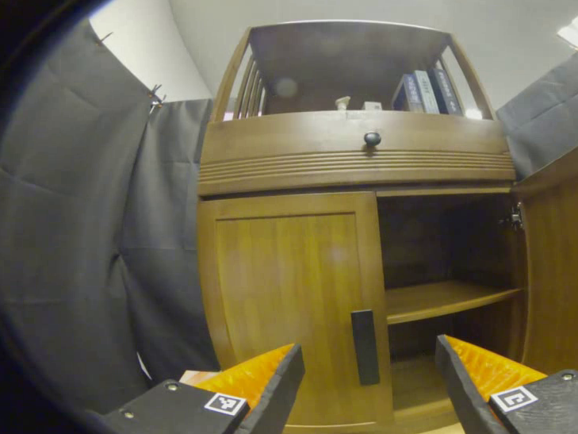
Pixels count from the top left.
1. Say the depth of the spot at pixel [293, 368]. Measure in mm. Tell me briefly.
That's 118 mm.
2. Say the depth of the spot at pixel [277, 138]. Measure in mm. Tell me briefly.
That's 336 mm.
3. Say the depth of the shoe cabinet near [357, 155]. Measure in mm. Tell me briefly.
That's 309 mm.
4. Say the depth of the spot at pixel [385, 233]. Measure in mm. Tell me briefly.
That's 587 mm.
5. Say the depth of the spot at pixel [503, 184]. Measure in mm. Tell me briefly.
That's 286 mm.
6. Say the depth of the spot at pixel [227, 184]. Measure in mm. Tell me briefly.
That's 337 mm.
